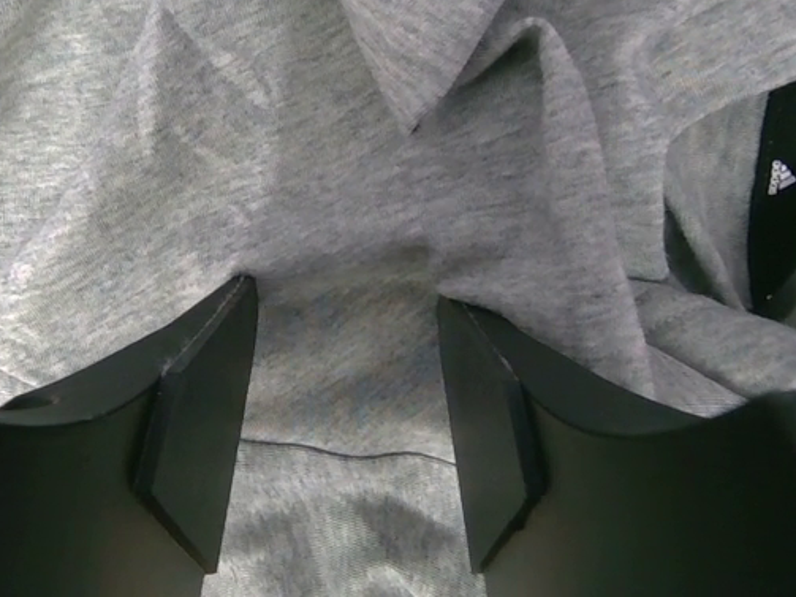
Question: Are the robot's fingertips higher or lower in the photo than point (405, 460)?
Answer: higher

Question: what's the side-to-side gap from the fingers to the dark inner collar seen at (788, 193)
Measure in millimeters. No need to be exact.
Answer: 94 to the right

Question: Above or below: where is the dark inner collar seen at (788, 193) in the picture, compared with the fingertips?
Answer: above

